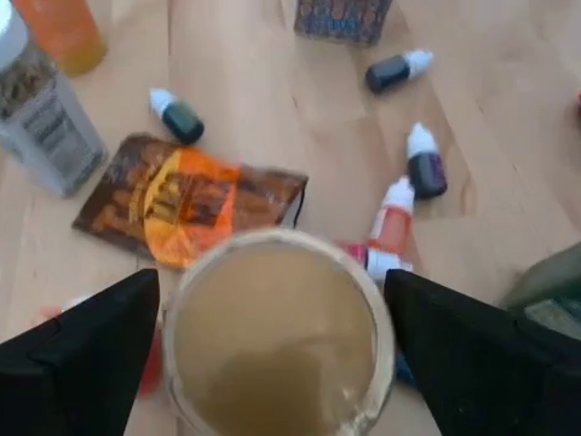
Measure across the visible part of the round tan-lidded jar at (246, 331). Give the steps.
Actual span: about 5.5 cm
Edge pixels: (164, 331), (392, 331)
Apparent span = 392 - 164 = 228 px
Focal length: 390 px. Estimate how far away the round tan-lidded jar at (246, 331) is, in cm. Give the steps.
Depth = focal length * actual span / apparent span = 390 * 5.5 / 228 = 9.4 cm
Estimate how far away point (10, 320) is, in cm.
21.4
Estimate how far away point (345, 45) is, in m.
0.291
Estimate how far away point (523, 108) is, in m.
0.260
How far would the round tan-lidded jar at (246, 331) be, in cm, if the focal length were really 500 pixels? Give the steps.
Depth = focal length * actual span / apparent span = 500 * 5.5 / 228 = 12.1 cm
